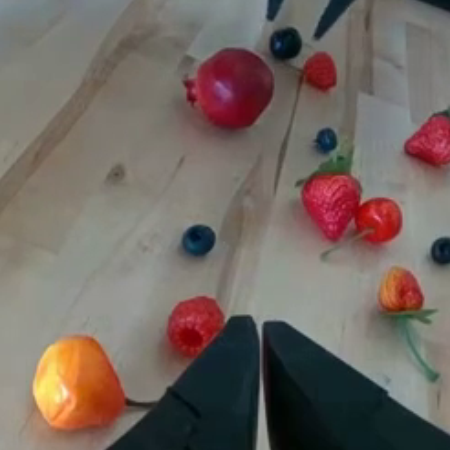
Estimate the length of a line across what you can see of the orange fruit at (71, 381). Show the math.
Physical size ~ 3.5 cm
Endpoints: (45, 350), (108, 425)
Size in the image = sqrt((108 - 45)**2 + (425 - 350)**2) = 98 px
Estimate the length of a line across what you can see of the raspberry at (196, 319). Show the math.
Physical size ~ 2.7 cm
Endpoints: (170, 345), (216, 300)
Size in the image = sqrt((216 - 170)**2 + (345 - 300)**2) = 64 px
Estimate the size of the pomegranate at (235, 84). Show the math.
Physical size ~ 5.0 cm
Endpoints: (204, 116), (261, 59)
Size in the image = sqrt((261 - 204)**2 + (116 - 59)**2) = 81 px
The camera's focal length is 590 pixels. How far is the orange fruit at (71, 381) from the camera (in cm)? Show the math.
Distance = focal length * physical size / size in the image = 590 * 3.5 / 98 = 21.1 cm
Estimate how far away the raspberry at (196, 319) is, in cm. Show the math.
Distance = focal length * physical size / size in the image = 590 * 2.7 / 64 = 24.9 cm
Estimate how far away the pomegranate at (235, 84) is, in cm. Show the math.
Distance = focal length * physical size / size in the image = 590 * 5.0 / 81 = 36.4 cm
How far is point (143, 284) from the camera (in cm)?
28.0
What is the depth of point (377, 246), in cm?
34.5
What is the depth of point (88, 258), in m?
0.282
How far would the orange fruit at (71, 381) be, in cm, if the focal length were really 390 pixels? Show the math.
Distance = focal length * physical size / size in the image = 390 * 3.5 / 98 = 13.9 cm
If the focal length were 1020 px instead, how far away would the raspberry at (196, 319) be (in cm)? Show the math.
Distance = focal length * physical size / size in the image = 1020 * 2.7 / 64 = 43.0 cm
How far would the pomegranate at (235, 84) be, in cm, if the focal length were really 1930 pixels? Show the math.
Distance = focal length * physical size / size in the image = 1930 * 5.0 / 81 = 119.1 cm
